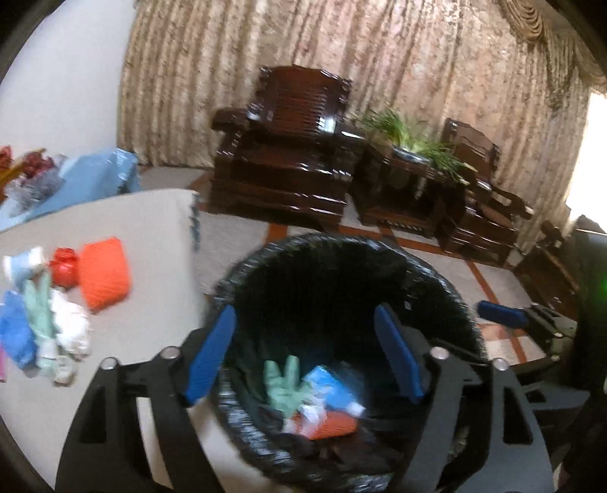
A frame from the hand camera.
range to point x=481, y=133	1.58 m
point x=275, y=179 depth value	1.21 m
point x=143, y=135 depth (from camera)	1.69 m
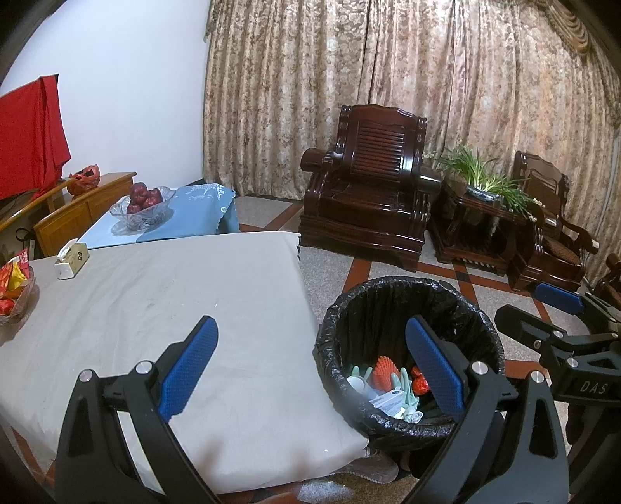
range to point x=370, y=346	0.51 m
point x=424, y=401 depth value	0.45 m
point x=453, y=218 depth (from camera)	1.41 m
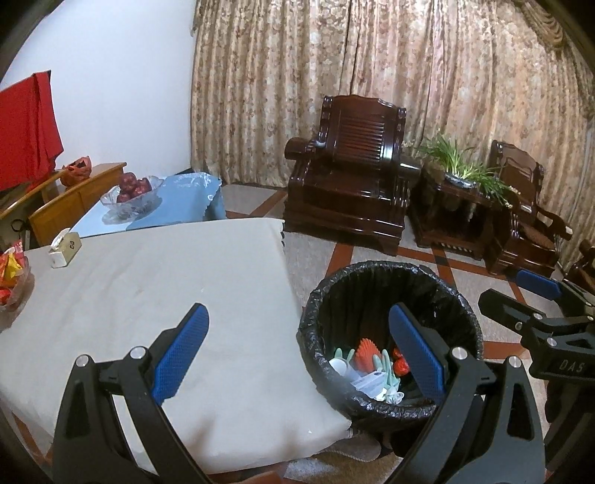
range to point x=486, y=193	1.25 m
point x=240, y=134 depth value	2.15 m
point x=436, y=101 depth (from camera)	1.42 m
